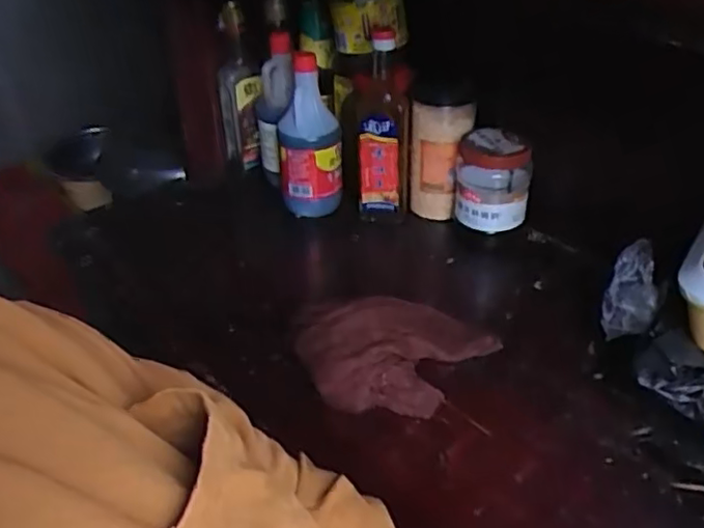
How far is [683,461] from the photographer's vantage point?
59.2 centimetres

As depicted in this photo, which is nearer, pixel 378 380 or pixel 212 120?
pixel 378 380

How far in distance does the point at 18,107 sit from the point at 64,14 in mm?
348

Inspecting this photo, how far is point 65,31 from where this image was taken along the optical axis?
148.4cm

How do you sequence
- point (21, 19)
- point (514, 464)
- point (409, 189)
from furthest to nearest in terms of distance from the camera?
point (21, 19)
point (409, 189)
point (514, 464)

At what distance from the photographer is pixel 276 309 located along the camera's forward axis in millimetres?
797

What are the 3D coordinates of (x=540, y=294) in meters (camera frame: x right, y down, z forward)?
(0.231, 0.037, 0.812)

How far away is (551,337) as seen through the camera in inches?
29.01

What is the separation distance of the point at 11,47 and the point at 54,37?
0.12 m

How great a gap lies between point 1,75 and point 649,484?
5.387ft

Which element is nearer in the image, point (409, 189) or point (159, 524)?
point (159, 524)

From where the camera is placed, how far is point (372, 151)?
0.91m

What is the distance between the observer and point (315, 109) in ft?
3.02

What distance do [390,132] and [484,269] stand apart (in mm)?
221

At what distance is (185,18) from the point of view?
3.433ft

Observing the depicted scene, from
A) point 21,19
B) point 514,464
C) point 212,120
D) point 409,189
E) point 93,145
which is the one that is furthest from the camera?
point 93,145

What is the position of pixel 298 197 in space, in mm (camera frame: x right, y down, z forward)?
(-78, -97, 971)

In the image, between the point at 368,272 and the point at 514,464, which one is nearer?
the point at 514,464

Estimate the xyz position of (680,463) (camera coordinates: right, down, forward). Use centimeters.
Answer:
(29.3, 17.7, 59.0)

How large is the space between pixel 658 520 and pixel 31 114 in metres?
1.67

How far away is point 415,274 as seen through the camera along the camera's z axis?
34.54 inches

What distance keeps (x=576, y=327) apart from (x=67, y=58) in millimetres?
1327

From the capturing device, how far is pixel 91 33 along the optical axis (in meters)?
1.46
